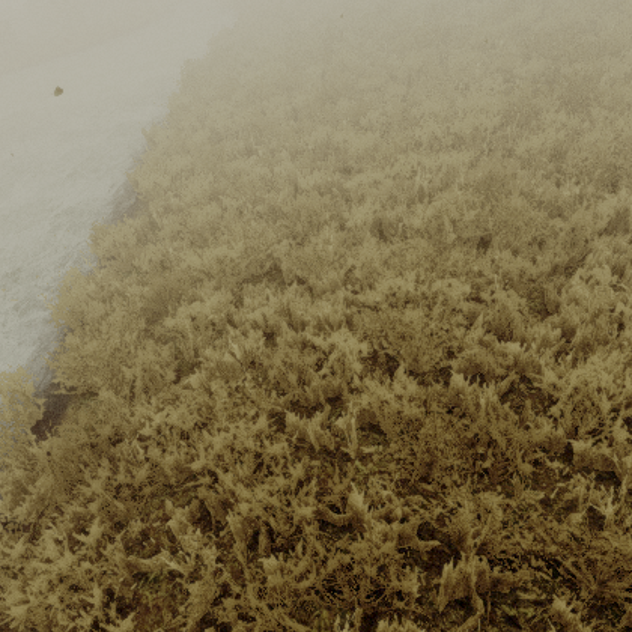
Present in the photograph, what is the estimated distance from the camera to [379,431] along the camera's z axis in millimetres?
4033

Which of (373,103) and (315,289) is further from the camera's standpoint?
(373,103)

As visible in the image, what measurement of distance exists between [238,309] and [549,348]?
122 inches

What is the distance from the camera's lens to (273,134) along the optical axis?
9094 mm

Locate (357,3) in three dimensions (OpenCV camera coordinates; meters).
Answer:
(1.27, -10.33, 16.51)

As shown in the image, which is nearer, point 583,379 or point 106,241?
point 583,379

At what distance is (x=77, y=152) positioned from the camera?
38.7 feet

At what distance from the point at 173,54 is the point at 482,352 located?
21288 mm

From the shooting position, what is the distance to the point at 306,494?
12.0 feet

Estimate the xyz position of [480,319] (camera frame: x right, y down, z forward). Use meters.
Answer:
(1.42, 0.04, 4.44)

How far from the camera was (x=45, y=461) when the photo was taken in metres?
3.29

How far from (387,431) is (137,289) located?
3.35 meters

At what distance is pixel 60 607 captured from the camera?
2702 millimetres

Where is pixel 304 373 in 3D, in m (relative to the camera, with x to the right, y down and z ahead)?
(-0.12, 0.52, 4.25)

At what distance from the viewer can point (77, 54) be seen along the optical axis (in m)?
25.0

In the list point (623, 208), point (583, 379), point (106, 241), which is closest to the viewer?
point (583, 379)

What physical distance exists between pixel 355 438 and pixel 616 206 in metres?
3.99

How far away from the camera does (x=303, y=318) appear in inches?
192

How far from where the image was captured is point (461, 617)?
2942mm

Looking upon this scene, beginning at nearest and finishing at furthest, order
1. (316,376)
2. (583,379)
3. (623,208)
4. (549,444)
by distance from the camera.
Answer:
(583,379), (549,444), (316,376), (623,208)

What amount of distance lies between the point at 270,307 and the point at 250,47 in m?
13.2

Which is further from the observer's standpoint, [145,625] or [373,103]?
[373,103]

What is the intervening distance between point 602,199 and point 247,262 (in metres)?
4.18
